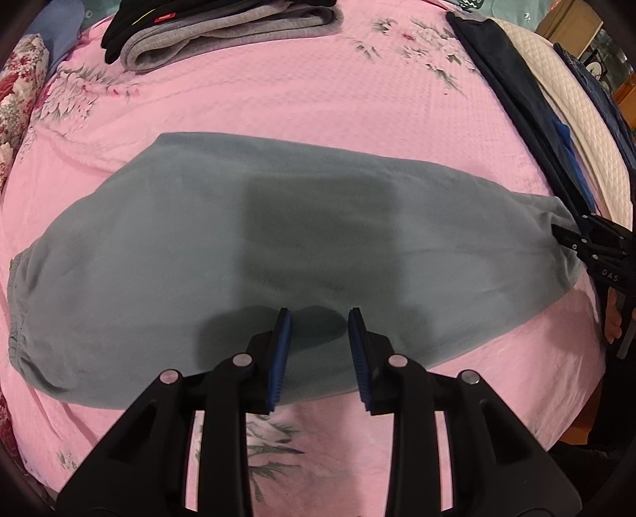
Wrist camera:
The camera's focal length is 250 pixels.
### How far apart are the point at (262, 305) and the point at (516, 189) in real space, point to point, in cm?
27.0

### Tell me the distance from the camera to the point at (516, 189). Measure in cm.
19.2

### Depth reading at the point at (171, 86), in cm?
17.1

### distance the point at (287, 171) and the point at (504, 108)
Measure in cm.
35.1

